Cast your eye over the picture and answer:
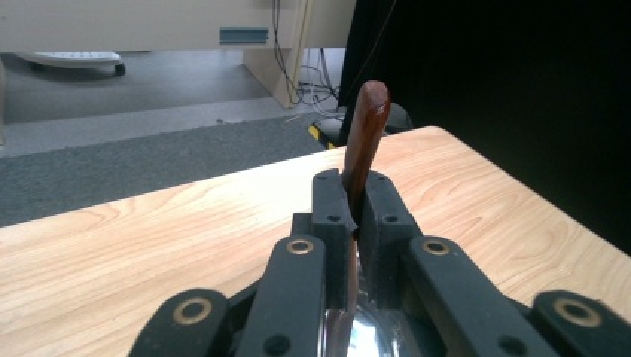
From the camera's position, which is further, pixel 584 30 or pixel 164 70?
pixel 164 70

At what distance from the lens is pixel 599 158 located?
93.3 centimetres

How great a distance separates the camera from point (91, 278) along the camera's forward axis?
0.807 ft

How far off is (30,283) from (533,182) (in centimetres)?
128.9

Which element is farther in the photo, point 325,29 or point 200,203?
point 325,29

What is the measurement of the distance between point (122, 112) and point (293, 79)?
0.792 meters

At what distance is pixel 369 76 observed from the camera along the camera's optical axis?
4.558 feet

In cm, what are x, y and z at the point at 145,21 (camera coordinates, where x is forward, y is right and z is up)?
(112.7, -60.3, 55.2)

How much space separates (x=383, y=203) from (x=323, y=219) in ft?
0.061

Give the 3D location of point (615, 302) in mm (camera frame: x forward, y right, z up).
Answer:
(337, 313, -131)

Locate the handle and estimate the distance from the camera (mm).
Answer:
(365,134), 83 mm

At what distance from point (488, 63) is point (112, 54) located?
1.676 metres

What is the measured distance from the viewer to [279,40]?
1.455m

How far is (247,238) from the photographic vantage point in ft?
0.997

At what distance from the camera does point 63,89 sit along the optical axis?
4.682ft

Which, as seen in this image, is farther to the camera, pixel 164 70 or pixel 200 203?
pixel 164 70

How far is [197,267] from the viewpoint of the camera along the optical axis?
0.892 feet

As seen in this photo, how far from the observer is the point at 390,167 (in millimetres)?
441
